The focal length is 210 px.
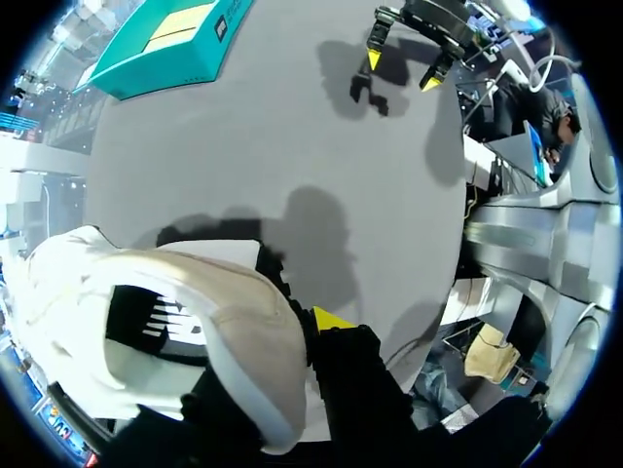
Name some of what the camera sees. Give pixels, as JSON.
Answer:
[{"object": "white shoe", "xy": [258, 327]}]

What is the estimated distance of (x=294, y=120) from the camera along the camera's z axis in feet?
1.115

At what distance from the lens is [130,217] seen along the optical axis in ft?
1.064

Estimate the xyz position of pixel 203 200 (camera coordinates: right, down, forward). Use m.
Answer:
(-0.182, -0.059, 0.340)

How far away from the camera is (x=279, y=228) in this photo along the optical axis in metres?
0.360

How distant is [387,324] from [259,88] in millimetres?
566

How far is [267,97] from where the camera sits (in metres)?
0.329

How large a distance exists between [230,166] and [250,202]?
0.077 m

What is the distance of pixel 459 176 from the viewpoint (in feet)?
1.265

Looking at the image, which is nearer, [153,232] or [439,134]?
[153,232]

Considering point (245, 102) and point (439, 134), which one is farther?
point (439, 134)

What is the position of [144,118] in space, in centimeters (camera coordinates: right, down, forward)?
(-35.6, -25.6, 30.1)

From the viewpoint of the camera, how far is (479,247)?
1.894 ft

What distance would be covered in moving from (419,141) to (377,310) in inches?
14.80

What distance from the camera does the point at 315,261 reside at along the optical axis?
37.2cm

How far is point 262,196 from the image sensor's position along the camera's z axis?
351 millimetres

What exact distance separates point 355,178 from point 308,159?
94 millimetres
